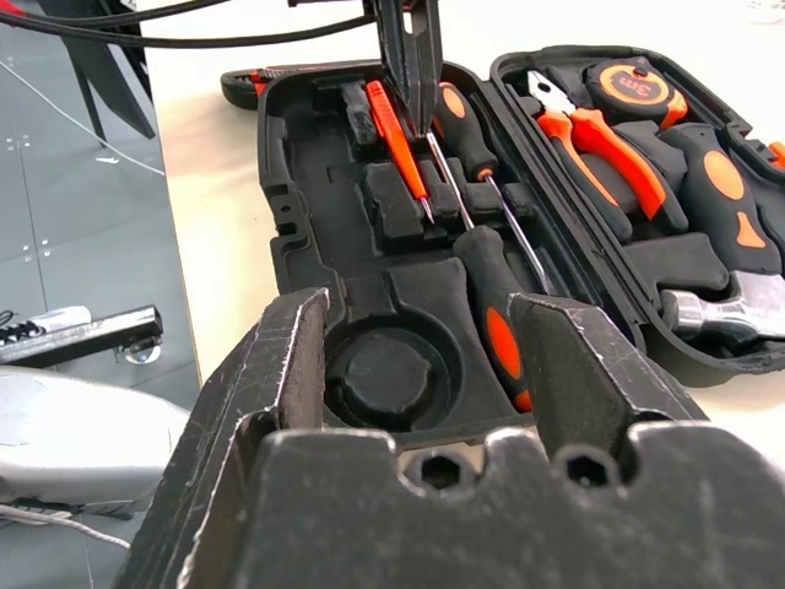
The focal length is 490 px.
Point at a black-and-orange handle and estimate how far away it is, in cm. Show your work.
Location: (715, 196)
Edge pixels: (689, 216), (748, 189)
Apparent span = √((748 − 689)² + (216 − 189)²) = 65 px
Real span ≈ 3.5 cm
Depth = focal length × real span ÷ apparent span = 490 × 3.5 ÷ 65 = 26.4 cm
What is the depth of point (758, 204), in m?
0.27
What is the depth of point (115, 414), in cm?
37.3
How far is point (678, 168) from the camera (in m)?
0.27
